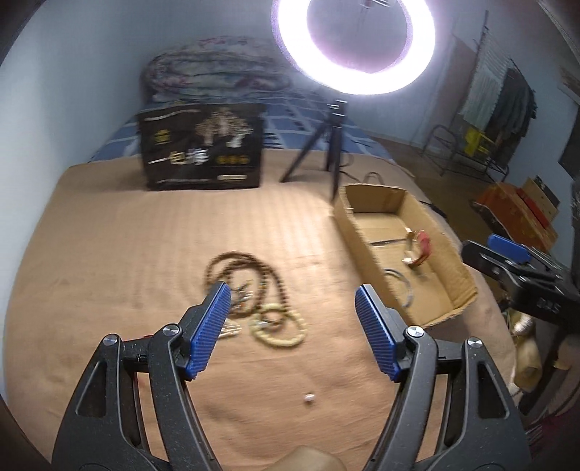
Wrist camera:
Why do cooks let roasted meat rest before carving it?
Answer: Resting helps the meat hold on to its juices, so less runs out when it's cut.
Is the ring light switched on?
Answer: Yes, it's glowing brightly.
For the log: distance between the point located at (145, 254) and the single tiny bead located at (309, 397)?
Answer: 11.4in
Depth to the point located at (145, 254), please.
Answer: 10.9in
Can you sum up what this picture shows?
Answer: Robot grippers reach over a wooden table holding some jewelry-like loops, an open box and a dark case, with a glowing ring light behind them.
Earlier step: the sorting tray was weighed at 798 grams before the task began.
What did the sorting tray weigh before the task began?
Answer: It weighed 798 grams.
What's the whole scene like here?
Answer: It looks like a room set up for robot work, with black and blue grippers over a light wooden table. Brown and pale loops lie in the middle, with a tan open box to the right and a dark decorated case toward the back. Behind the table are a patterned blue surface with folded fabric on it and a rack with hanging cloth.
